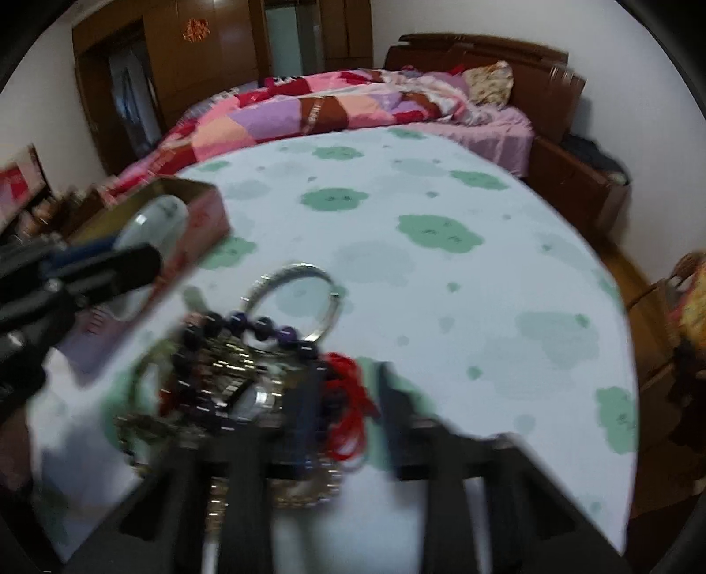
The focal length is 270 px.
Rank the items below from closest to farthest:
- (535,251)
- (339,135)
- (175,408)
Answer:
(175,408), (535,251), (339,135)

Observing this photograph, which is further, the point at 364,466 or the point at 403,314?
the point at 403,314

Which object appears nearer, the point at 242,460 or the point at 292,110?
the point at 242,460

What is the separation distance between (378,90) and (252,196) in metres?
1.135

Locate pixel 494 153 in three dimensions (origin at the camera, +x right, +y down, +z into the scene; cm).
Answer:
(72.3, -71.0, 100.9)

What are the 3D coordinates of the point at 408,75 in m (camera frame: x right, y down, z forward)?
(0.492, -1.721, 1.480)

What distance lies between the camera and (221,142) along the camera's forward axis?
0.723 m

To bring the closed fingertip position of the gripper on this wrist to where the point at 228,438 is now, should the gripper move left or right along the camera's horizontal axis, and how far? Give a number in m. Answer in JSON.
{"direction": "left", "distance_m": 0.036}

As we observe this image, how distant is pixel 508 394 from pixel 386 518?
86 mm

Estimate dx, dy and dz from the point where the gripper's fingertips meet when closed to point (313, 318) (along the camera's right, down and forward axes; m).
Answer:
(-0.020, -0.026, 0.035)

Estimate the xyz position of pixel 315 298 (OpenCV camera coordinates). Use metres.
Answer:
(-0.019, -0.002, 0.174)

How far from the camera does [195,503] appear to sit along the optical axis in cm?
4.7

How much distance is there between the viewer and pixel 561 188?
95.5 centimetres

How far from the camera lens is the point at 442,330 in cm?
15.0

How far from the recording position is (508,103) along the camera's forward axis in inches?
40.98

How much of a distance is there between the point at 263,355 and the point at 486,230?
0.196 metres

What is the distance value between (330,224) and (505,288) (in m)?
0.148

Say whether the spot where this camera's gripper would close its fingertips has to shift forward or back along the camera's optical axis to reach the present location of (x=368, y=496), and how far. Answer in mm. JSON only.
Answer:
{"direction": "back", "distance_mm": 33}

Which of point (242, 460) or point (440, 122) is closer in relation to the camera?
point (242, 460)

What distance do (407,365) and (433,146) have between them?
326 millimetres

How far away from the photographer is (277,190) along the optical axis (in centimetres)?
27.4

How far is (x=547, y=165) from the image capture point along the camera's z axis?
979mm

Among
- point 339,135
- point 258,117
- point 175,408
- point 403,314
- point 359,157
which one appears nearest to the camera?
point 175,408

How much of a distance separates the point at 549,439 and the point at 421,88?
1516 mm

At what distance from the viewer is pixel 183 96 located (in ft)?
6.505

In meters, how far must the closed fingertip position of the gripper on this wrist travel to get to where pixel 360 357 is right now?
0.018

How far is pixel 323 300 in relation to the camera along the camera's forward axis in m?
0.173
